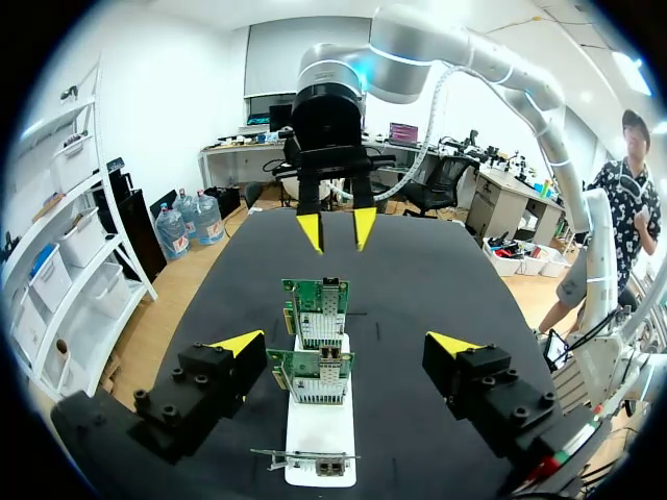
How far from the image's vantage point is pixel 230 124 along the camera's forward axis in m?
2.464

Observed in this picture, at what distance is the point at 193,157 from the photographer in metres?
1.969

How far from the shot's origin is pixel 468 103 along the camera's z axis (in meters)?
2.034

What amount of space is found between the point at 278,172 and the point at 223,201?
2330mm

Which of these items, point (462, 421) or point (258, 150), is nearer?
point (462, 421)

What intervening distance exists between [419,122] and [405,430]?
3.028m

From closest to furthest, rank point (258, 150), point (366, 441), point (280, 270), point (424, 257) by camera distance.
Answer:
1. point (366, 441)
2. point (280, 270)
3. point (424, 257)
4. point (258, 150)

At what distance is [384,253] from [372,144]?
2111mm

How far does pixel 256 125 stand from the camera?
2612 millimetres

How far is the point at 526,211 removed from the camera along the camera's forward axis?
170.8 cm

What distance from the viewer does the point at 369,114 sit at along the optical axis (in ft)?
7.794

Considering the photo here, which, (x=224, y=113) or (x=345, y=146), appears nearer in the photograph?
(x=345, y=146)

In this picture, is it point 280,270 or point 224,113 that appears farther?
point 224,113

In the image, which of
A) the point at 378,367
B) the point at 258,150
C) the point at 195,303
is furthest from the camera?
the point at 258,150

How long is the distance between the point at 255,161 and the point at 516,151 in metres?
3.727

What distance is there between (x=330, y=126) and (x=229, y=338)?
0.325 metres

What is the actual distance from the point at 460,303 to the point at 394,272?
152 millimetres

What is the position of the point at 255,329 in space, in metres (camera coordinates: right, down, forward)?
(-0.140, 0.119, 0.316)

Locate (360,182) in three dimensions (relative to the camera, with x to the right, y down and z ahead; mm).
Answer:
(18, -78, 229)

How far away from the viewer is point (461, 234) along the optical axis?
60.1cm

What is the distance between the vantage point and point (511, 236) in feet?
5.445

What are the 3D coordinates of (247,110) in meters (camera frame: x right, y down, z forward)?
(-1.472, -2.200, 2.588)

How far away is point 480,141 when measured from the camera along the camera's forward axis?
2.261 meters
